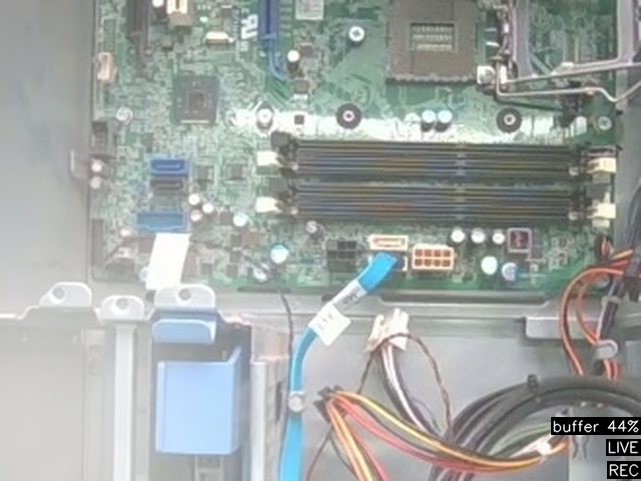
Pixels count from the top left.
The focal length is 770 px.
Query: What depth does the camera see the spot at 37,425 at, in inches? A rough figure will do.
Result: roughly 12 inches
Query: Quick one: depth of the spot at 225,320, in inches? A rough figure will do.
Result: roughly 9 inches
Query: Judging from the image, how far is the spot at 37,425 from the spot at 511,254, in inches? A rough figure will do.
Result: roughly 9 inches
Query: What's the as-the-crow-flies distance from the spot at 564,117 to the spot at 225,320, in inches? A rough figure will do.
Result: roughly 9 inches
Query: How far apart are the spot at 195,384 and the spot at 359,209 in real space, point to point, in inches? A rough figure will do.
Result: roughly 6 inches
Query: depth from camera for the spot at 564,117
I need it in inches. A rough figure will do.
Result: roughly 14 inches
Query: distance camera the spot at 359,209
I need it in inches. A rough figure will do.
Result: roughly 14 inches
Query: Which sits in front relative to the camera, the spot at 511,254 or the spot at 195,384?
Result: the spot at 195,384
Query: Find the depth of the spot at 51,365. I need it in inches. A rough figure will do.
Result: roughly 13 inches
